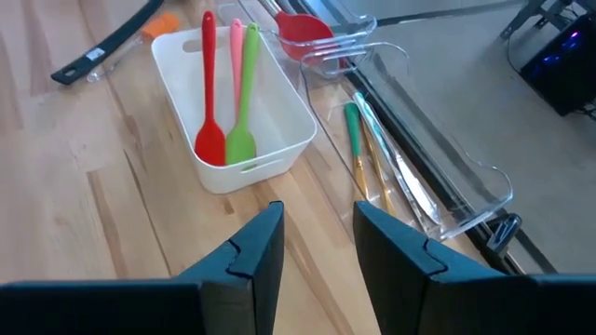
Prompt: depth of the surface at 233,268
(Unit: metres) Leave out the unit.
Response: 0.06

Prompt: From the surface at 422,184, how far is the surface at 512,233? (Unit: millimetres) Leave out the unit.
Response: 126

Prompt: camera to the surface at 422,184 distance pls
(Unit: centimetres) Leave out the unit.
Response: 44

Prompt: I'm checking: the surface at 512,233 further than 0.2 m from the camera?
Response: yes

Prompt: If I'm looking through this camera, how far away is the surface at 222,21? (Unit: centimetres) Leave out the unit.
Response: 52

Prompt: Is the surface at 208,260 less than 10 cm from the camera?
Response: yes

